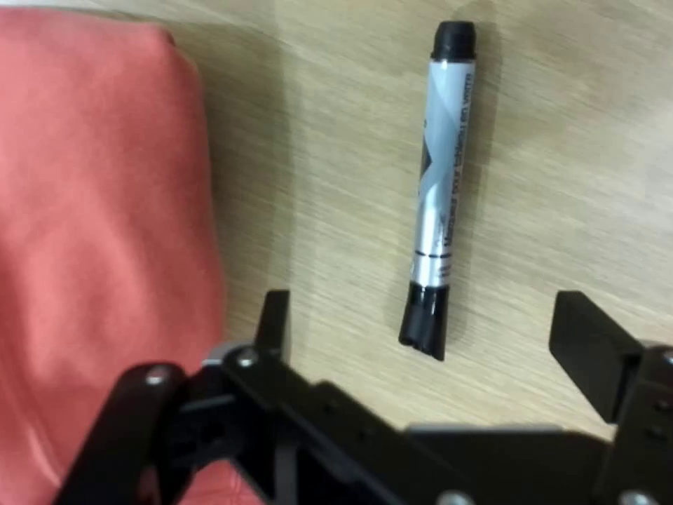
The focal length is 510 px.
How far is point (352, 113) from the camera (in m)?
0.20
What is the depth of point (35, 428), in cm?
19.2
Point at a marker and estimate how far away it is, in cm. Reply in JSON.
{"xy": [439, 176], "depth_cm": 19.2}
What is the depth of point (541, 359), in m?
0.23
